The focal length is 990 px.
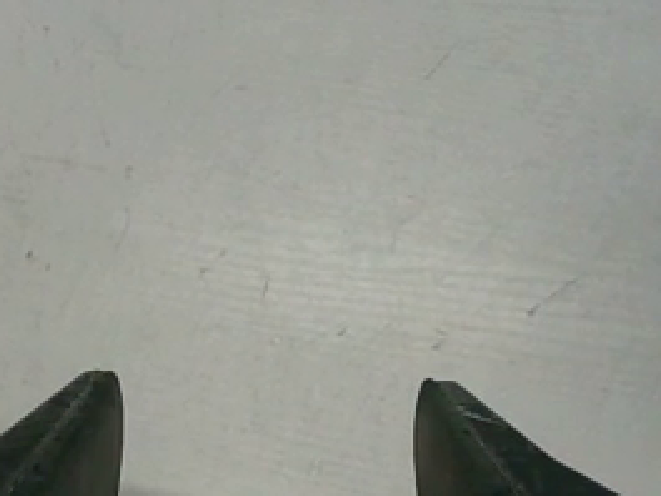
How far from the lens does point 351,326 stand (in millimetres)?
376

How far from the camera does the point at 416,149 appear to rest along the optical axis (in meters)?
0.381

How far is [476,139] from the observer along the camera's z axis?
0.375 m

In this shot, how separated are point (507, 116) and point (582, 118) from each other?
2.7 cm

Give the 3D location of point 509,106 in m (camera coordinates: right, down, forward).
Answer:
(0.066, -0.053, 0.374)

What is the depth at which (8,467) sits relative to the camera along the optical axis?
10.1cm

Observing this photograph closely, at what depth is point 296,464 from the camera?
0.372m

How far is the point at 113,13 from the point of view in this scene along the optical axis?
1.405ft

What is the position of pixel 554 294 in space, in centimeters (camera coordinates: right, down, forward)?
(8.0, 1.7, 35.8)

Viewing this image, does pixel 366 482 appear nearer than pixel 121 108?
Yes

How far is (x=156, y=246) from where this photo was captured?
1.325 feet

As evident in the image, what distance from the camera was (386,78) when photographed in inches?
15.32

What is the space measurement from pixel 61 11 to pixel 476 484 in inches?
15.08

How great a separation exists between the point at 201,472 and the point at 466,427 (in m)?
0.279

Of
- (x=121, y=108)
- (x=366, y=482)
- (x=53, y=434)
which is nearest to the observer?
(x=53, y=434)

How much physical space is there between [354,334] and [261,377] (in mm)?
40

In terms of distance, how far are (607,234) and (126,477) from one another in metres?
0.207

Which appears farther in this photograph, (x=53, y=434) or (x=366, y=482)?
(x=366, y=482)

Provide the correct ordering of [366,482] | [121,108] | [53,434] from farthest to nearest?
[121,108] > [366,482] > [53,434]

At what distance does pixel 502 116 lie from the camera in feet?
1.227

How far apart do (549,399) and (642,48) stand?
131 mm

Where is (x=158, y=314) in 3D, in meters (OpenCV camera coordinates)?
(-0.070, 0.027, 0.398)
